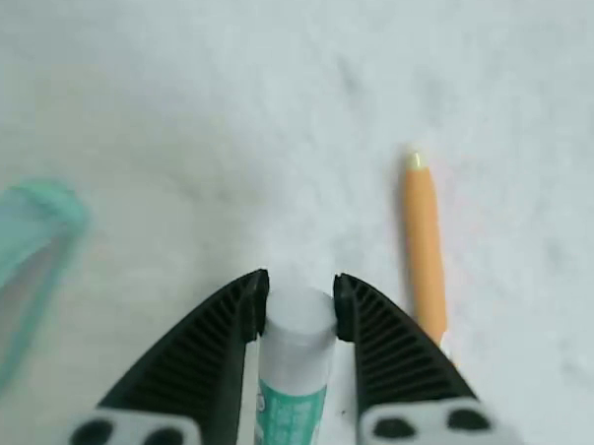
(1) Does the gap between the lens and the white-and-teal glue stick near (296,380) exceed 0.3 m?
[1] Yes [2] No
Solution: [2] No
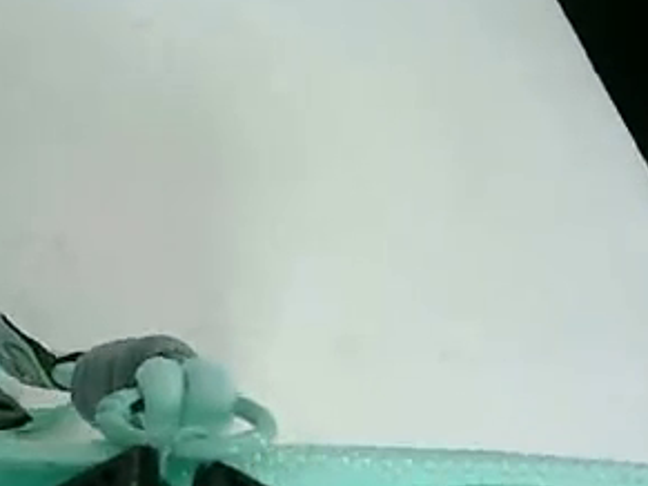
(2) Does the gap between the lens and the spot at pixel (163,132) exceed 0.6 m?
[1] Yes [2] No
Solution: [2] No
